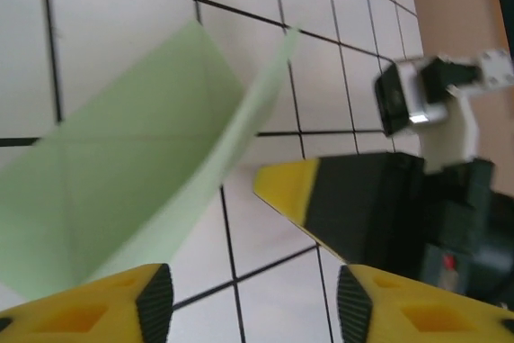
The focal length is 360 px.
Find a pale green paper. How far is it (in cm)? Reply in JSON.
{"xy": [109, 194], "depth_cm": 18.9}
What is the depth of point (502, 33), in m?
0.60
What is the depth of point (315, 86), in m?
0.35
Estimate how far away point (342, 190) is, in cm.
17.6
